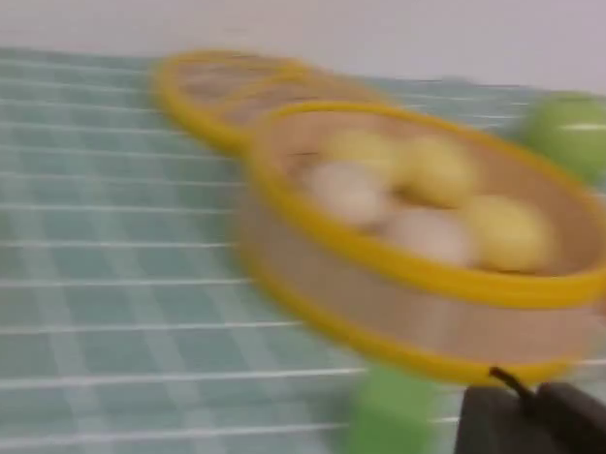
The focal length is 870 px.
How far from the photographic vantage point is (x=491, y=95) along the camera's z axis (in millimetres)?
934

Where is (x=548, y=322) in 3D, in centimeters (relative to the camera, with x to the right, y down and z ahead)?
(12.1, 4.8, 46.1)

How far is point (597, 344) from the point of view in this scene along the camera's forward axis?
0.538 m

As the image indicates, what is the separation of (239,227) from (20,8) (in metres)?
0.336

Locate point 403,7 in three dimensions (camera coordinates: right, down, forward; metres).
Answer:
(0.097, -0.215, 0.878)

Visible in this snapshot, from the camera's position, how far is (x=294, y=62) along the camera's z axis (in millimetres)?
750

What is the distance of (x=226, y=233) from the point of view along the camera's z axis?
0.535 m

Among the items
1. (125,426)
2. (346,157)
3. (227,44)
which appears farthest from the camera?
(227,44)

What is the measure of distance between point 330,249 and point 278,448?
0.113 metres

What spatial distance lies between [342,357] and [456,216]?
0.125m

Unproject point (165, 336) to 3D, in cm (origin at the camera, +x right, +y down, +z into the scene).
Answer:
(-6.8, 5.5, 43.0)

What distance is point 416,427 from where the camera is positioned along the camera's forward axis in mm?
375

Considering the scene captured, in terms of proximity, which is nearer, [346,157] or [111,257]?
[111,257]

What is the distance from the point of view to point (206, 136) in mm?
642

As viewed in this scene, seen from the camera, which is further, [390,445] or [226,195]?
[226,195]

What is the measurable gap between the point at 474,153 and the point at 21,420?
38.2cm

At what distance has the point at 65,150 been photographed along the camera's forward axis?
1.890 feet

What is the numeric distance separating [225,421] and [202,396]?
0.018 m

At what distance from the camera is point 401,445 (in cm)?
38.0

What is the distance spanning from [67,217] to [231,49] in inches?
11.91

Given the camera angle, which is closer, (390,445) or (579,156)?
(390,445)

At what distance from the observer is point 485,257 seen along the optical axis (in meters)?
0.517

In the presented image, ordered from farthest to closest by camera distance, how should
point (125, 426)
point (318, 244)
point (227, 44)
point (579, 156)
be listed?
1. point (227, 44)
2. point (579, 156)
3. point (318, 244)
4. point (125, 426)
